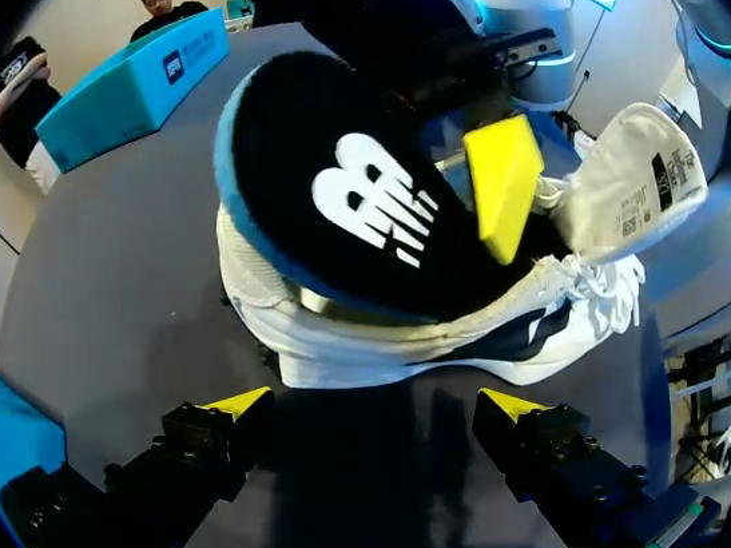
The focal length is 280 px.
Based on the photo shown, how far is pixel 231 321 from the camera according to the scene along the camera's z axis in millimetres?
182

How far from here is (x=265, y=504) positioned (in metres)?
0.125

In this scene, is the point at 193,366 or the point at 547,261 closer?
the point at 547,261

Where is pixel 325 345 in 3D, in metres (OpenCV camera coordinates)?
(-0.015, 0.027, 0.104)

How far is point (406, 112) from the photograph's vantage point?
4.44 inches

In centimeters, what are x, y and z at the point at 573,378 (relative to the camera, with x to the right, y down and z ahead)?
(16.5, 8.2, 16.7)

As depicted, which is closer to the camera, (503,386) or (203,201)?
(503,386)

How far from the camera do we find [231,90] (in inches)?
13.75

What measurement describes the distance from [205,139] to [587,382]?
18.62 inches

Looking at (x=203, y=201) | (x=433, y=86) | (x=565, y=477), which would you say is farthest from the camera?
(x=203, y=201)

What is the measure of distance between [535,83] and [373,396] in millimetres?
198

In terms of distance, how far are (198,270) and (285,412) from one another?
129 millimetres

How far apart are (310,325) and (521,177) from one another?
0.277 ft

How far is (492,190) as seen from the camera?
0.227ft

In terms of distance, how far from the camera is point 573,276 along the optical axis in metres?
0.087

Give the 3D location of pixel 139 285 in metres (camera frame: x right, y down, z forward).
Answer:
(-0.199, 0.007, 0.190)

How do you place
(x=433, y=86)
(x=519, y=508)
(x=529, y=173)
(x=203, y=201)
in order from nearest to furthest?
1. (x=529, y=173)
2. (x=433, y=86)
3. (x=519, y=508)
4. (x=203, y=201)

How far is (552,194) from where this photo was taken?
121 mm

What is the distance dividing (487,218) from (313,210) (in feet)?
0.145

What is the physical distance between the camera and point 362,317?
0.101 meters

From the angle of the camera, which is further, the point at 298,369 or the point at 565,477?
the point at 298,369

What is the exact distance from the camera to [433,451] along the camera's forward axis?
147 millimetres

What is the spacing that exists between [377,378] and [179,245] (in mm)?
199
